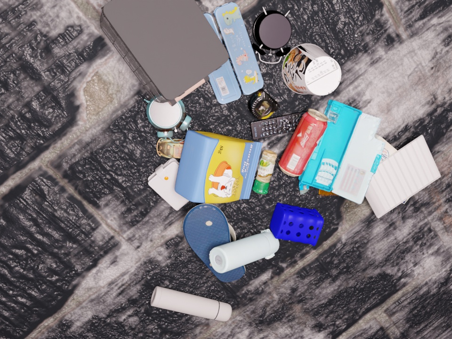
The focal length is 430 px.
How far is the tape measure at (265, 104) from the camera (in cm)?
104.6
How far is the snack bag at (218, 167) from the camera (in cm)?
104.4
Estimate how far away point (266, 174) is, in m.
1.089
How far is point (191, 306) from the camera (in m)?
1.166
